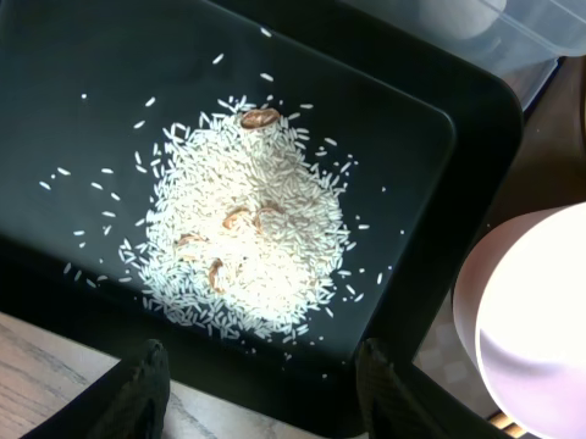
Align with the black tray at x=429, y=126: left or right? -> I'm going with right.
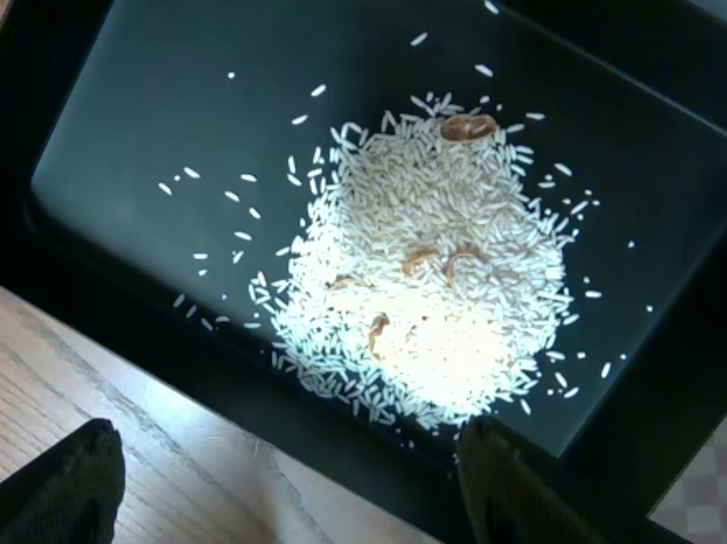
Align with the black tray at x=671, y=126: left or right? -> I'm going with right.
